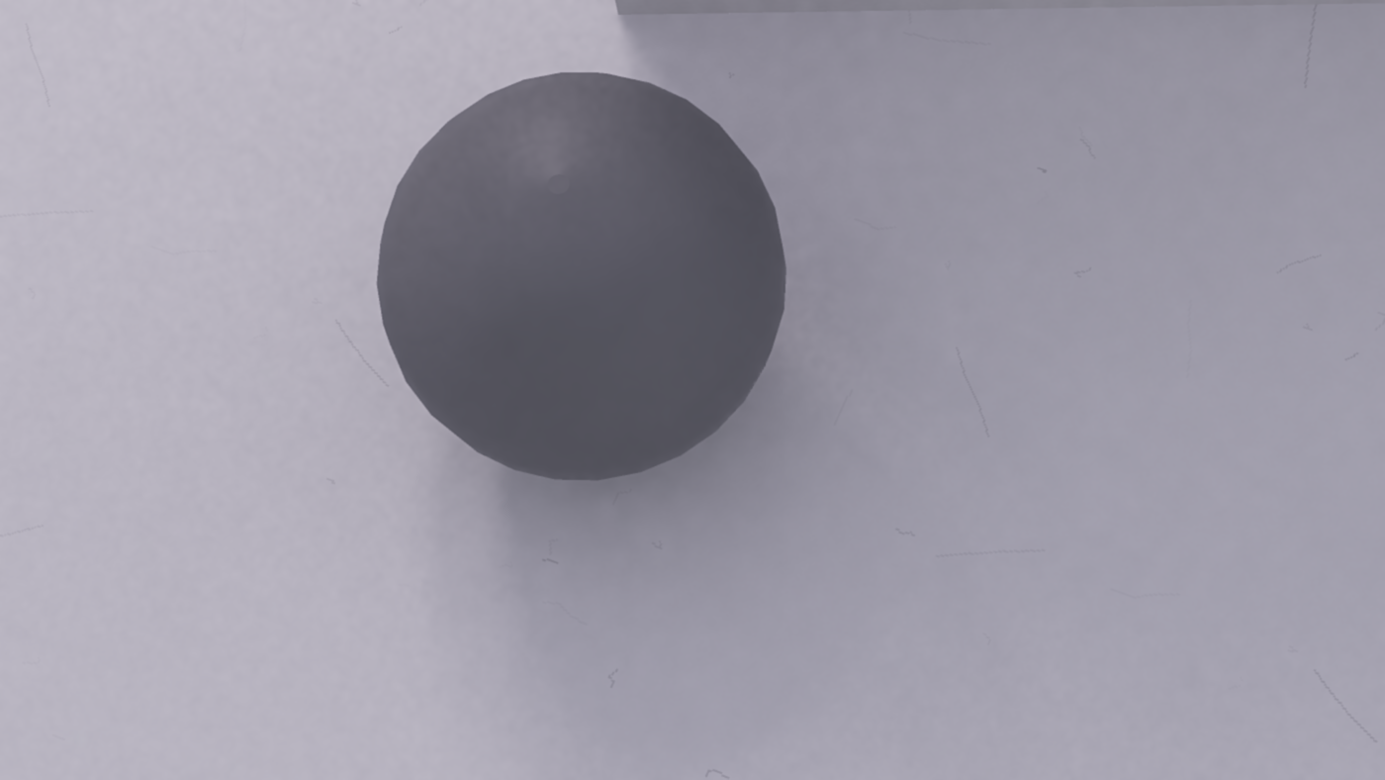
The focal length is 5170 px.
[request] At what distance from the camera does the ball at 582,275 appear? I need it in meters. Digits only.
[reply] 0.690
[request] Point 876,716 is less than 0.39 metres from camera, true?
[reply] no
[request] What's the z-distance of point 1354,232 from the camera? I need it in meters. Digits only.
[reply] 0.742
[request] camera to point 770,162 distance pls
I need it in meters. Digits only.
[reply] 0.755
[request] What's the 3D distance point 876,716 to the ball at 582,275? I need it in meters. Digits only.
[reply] 0.078
